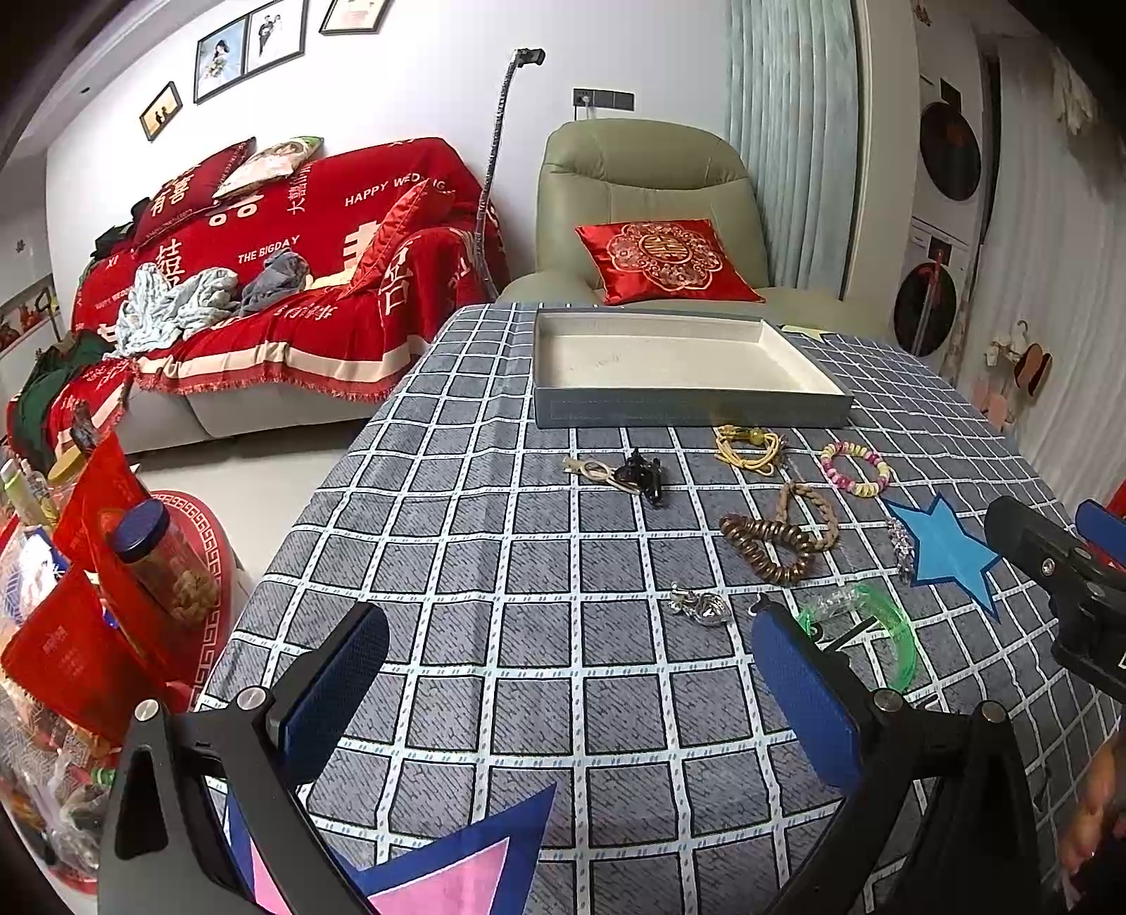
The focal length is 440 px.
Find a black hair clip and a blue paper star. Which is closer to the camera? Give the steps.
Black hair clip: at (639, 471), depth ≈ 27.7 cm
Blue paper star: at (940, 528), depth ≈ 24.6 cm
Comparison: 24.6 < 27.7
Closer: blue paper star
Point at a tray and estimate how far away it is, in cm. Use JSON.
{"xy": [604, 367], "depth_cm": 42.2}
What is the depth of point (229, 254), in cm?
118.5
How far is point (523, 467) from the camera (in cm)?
30.1
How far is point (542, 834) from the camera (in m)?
0.124
